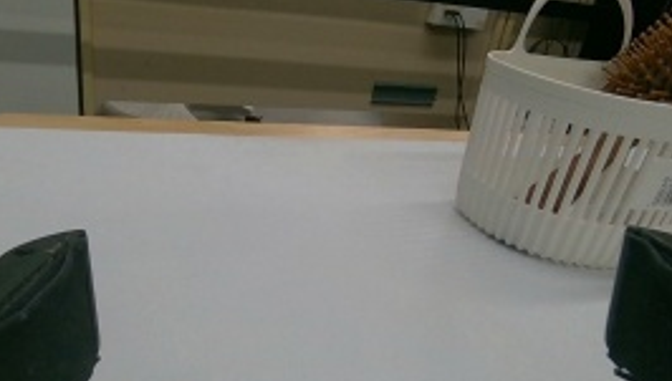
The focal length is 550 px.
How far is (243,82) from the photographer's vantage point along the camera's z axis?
1498 mm

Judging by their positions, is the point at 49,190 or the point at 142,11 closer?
the point at 49,190

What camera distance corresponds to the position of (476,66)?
1.729m

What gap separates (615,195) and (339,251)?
15.2 cm

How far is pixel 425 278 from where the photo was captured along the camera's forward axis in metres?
0.292

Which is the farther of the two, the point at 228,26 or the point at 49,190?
the point at 228,26

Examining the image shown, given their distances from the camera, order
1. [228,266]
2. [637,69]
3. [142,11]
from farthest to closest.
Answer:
[142,11] → [637,69] → [228,266]

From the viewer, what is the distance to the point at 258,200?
34.2 cm

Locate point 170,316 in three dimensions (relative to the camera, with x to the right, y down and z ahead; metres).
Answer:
(-0.071, 0.054, 0.228)

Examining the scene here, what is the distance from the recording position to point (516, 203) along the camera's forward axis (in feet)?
1.075

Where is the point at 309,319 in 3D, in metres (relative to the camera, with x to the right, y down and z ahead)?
(-0.012, 0.058, 0.244)

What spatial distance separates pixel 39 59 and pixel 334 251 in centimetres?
122.5

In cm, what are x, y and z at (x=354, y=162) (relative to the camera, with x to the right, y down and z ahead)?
(1.4, -2.1, 43.1)

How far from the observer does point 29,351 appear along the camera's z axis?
6.5 cm

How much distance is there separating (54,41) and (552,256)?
49.92 inches

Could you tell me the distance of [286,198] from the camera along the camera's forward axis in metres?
0.354

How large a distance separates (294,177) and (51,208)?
0.522ft

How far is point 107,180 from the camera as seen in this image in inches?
13.14

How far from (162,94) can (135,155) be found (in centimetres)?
112.5

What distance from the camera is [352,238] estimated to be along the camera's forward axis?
0.319 meters

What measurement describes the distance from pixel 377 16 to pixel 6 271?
61.53 inches

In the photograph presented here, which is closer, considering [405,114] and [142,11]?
[142,11]

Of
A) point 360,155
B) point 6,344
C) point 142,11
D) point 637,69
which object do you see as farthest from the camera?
point 142,11
